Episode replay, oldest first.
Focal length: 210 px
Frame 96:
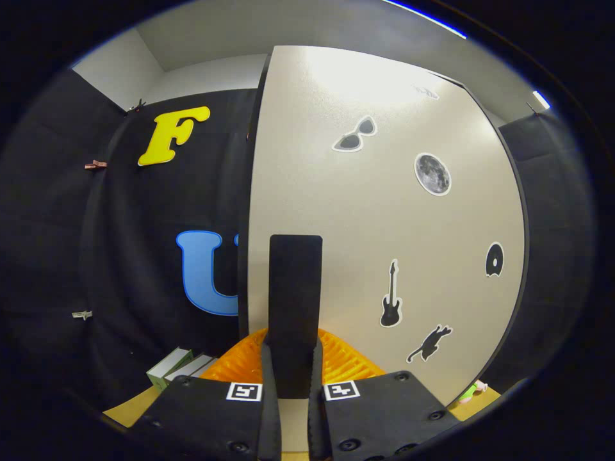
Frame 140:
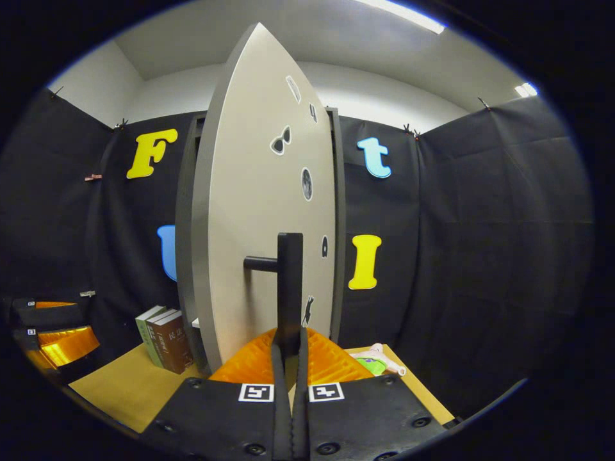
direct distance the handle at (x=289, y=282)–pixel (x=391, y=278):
39.4 in
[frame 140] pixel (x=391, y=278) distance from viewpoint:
38.4 in
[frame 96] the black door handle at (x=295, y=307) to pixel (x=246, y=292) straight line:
2.3 in
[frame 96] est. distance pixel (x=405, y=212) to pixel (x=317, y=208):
3.0 in
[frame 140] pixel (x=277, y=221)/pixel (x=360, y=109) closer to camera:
pixel (x=277, y=221)
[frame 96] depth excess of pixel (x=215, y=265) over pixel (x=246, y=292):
17.6 in
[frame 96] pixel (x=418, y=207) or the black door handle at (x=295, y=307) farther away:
pixel (x=418, y=207)
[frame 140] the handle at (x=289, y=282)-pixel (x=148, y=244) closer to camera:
the handle at (x=289, y=282)
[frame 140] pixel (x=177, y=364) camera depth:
17.7 in
